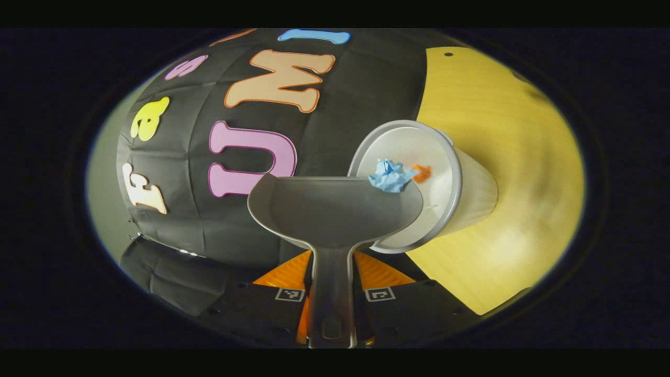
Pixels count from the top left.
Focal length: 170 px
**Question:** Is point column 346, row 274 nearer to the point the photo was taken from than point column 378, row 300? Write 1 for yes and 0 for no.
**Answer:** 0

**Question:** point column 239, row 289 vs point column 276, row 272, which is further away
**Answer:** Point column 276, row 272.

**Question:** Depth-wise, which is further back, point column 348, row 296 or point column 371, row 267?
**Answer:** Point column 371, row 267.

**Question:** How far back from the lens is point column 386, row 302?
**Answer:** 5.7cm.

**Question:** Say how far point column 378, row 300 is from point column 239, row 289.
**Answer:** 6.8cm.

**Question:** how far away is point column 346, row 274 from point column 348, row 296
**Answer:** 1.6cm.

